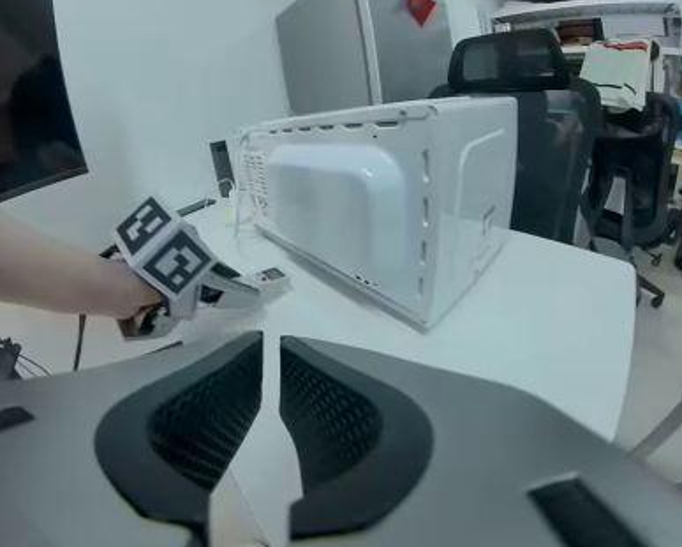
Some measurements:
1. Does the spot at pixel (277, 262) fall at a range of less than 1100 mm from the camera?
Yes
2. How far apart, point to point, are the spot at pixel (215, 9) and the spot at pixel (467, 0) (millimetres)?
Around 2424 mm
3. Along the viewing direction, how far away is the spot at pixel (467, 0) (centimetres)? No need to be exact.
Around 161 cm
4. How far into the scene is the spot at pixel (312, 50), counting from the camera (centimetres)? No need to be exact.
Around 75 cm
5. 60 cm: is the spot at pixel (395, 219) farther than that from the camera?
No
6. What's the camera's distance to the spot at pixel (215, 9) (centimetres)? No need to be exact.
Around 62 cm
